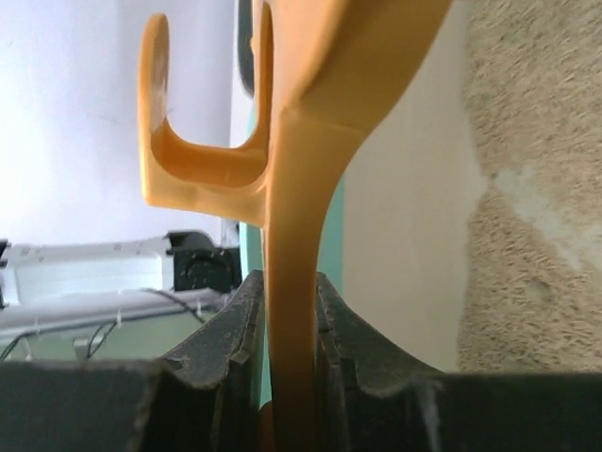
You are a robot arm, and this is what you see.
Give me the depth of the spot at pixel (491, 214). roughly 10.4 in
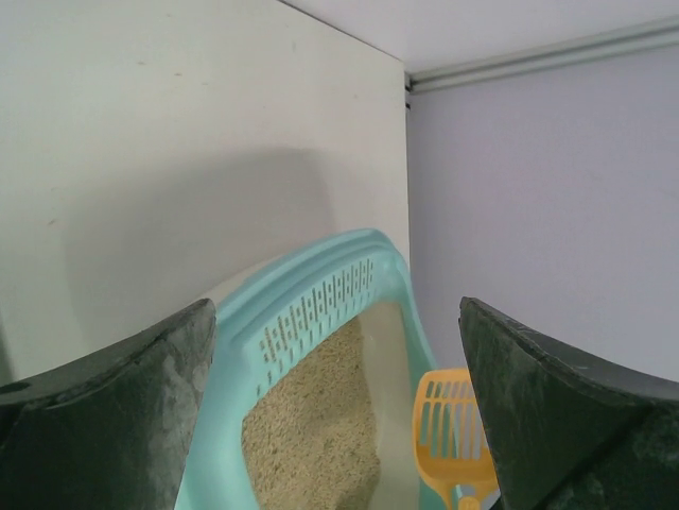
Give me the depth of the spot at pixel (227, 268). roughly 15.4 in
